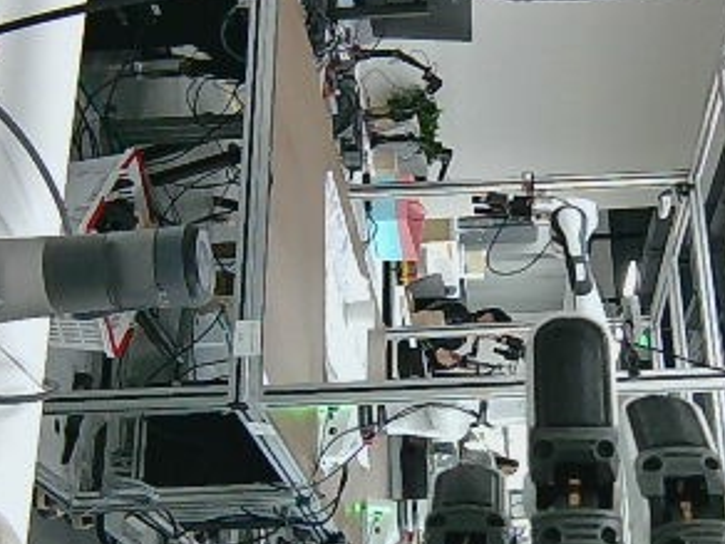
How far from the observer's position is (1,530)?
3.498ft

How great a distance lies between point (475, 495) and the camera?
247 mm

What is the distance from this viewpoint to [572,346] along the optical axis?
0.898 ft

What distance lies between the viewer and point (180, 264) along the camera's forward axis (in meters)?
1.042

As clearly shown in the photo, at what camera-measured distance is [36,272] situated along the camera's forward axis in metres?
1.033

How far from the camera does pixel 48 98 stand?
1.285 m

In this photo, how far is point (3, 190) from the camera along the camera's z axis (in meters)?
1.157

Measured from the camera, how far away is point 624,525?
9.20 inches

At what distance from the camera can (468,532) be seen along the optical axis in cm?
23.7
